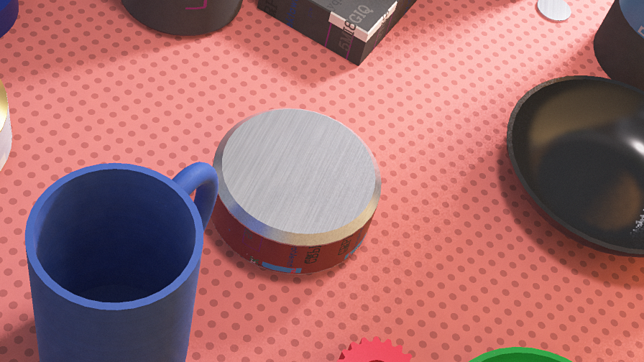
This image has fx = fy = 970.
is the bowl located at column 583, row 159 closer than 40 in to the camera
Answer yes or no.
Yes
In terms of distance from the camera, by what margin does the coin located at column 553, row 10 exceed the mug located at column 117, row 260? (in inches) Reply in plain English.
The front-to-back separation from the mug located at column 117, row 260 back to the coin located at column 553, row 10 is 7.7 in.
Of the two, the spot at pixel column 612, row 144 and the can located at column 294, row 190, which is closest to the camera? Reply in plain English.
Comparing the spot at pixel column 612, row 144 and the can located at column 294, row 190, the smaller distance from the camera belongs to the can located at column 294, row 190.
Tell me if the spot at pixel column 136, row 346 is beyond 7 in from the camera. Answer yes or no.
Yes
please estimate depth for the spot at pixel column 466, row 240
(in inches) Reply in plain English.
The depth of the spot at pixel column 466, row 240 is 20.3 in.
